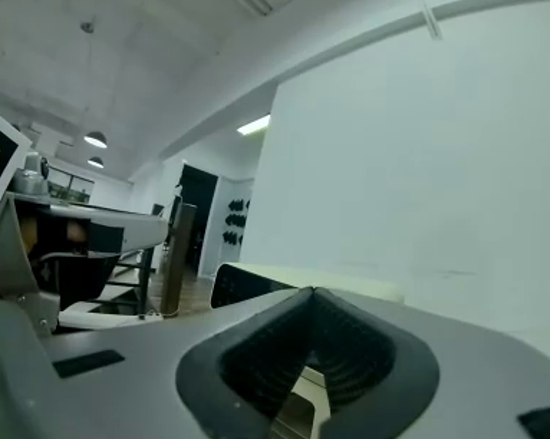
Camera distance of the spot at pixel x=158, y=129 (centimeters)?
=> 375.8
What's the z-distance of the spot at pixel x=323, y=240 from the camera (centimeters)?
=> 83.9
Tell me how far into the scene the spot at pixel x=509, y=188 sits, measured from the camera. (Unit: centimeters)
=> 39.1
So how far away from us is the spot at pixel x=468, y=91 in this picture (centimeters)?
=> 47.0
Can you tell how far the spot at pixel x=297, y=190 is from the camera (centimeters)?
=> 97.8
